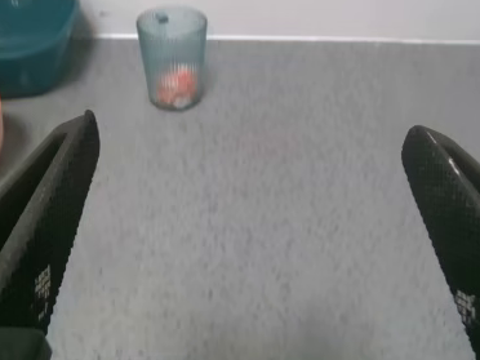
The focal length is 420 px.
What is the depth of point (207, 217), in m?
0.416
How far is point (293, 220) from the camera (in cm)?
41.4
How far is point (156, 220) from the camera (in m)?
0.412
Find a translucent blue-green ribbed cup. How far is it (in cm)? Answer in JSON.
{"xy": [176, 36], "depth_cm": 47.2}
